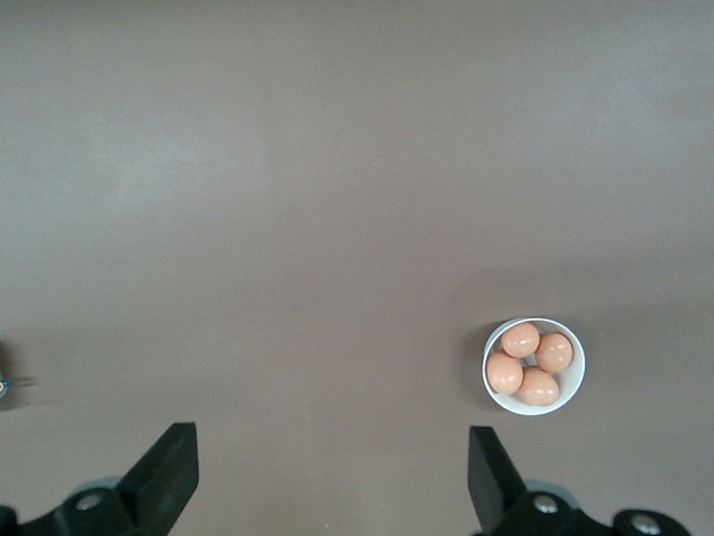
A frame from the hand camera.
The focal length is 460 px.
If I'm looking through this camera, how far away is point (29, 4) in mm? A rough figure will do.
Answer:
534 mm
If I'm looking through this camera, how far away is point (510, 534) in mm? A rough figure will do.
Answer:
94 mm
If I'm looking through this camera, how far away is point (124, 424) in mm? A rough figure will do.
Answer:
612 mm
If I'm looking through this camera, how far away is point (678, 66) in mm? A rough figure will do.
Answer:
510 mm
